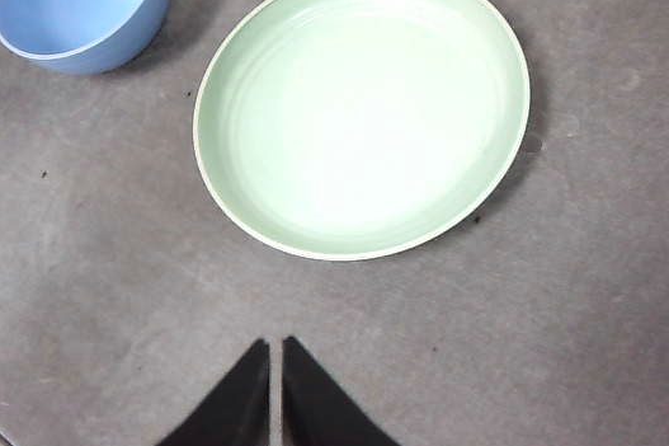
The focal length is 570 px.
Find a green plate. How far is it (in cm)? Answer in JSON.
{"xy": [362, 103], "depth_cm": 36.5}
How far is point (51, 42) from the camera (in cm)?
43.8
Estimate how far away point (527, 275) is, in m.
0.31
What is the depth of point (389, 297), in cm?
32.3
